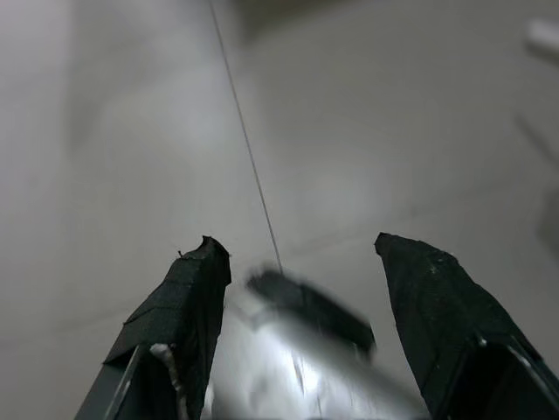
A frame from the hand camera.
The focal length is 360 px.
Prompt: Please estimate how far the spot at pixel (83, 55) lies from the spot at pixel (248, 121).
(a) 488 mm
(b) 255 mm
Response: a

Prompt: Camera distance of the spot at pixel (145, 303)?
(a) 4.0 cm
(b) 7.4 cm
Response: b

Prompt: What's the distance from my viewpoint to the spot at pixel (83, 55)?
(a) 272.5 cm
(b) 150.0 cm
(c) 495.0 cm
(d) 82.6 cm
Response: d

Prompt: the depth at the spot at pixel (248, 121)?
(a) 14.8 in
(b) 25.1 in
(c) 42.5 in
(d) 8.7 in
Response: b

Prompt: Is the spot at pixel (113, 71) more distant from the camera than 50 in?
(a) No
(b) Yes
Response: a

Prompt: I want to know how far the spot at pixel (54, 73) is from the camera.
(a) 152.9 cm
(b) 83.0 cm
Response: b

